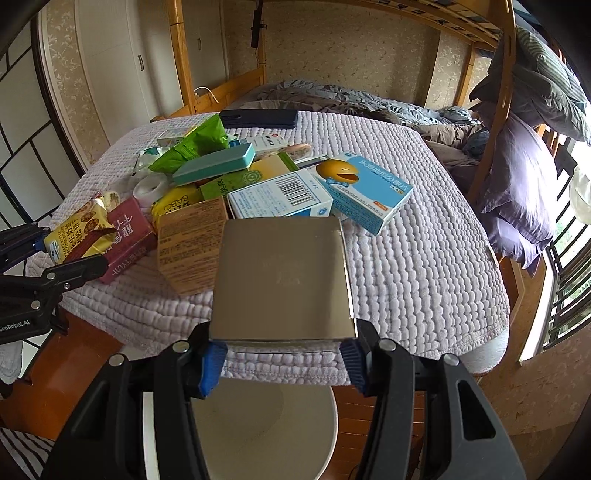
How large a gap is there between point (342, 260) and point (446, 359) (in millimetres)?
58

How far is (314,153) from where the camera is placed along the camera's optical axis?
305 mm

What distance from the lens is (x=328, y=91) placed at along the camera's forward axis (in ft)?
5.048

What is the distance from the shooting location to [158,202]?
0.224 metres

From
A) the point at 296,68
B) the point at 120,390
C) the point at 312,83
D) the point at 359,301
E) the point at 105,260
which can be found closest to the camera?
the point at 120,390

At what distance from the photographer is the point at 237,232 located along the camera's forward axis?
0.311ft

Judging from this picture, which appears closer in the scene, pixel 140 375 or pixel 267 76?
pixel 140 375

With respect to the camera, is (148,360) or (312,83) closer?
(148,360)

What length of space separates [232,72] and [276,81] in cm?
52.7

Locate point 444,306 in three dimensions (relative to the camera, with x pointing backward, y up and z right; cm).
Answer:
(-16.9, -5.4, 15.0)

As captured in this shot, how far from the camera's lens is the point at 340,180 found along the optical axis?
20.4cm

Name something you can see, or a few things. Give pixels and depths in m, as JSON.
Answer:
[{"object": "metallic grey box", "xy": [282, 277], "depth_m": 0.084}]

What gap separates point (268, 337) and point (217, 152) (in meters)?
0.220

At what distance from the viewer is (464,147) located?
0.949m

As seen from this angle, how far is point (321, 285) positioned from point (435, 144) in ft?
4.437

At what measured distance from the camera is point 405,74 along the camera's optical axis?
1547 mm

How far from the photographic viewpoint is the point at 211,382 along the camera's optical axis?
7.2 cm

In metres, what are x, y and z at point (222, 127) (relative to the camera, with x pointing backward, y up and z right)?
(-0.231, 0.141, -0.072)
